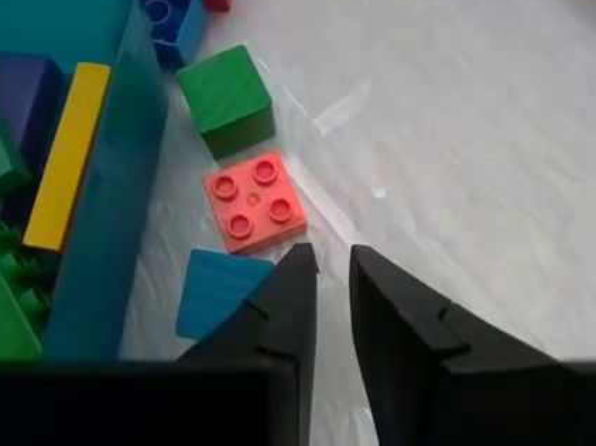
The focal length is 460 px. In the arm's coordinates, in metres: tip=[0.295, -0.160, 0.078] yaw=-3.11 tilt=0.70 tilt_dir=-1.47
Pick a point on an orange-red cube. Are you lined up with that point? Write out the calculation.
Orange-red cube: at (252, 203)
Where the gripper would land if lowered vertically: (320, 305)
Gap right in the picture ≈ -0.027 m
Gap up in the picture ≈ 0.036 m
Picture right, in the arm's axes = (cos(yaw), sin(yaw)) = (cos(-3.11), sin(-3.11)) = (-1.000, -0.032)
Picture up, in the arm's axes = (-sin(yaw), cos(yaw)) = (0.032, -1.000)
Move = gap right × picture right + gap up × picture up = -0.027 × (-1.000, -0.032) + 0.036 × (0.032, -1.000) = (0.028, -0.035) m
New position = tip + move = (0.295, -0.160) + (0.028, -0.035) = (0.323, -0.195) m
Distance to move = √(0.028² + (-0.035)²) = 0.045 m
Lined up (within 0.02 m)? 0.045 ≥ 0.02, so no
